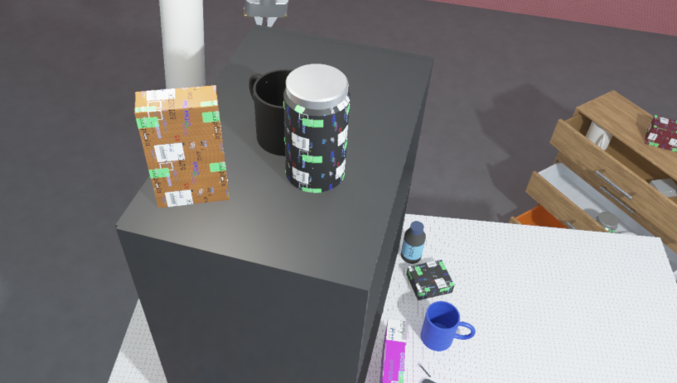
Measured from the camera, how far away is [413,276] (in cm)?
132.4

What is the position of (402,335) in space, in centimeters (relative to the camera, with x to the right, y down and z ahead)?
(11.9, 26.8, 114.9)

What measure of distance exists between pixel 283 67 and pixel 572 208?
1530 mm

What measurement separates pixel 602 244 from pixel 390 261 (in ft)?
1.68

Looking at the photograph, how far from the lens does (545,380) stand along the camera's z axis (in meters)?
1.20

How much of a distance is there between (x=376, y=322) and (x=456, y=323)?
16.9 centimetres

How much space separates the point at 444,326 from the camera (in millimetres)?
1273

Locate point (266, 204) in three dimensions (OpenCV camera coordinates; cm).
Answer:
(-9.2, 1.7, 78.7)

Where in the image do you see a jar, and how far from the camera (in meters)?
[316,126], 0.717 meters

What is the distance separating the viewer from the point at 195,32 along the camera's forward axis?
3.661ft

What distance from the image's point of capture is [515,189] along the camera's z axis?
2721mm

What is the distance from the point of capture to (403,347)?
113.1 cm

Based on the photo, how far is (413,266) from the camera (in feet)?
4.41

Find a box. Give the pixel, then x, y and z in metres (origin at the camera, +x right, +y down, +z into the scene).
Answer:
(430,280), at (0.196, 0.189, 1.320)

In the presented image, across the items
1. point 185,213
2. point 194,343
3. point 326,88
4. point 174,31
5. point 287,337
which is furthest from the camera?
point 174,31

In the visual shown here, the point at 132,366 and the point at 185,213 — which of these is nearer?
the point at 185,213

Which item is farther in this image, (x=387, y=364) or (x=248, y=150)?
(x=387, y=364)

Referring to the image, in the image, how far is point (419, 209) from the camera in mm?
2610

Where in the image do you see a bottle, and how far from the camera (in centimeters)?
(413, 242), 133.4 centimeters

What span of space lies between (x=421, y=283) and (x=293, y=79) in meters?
0.72
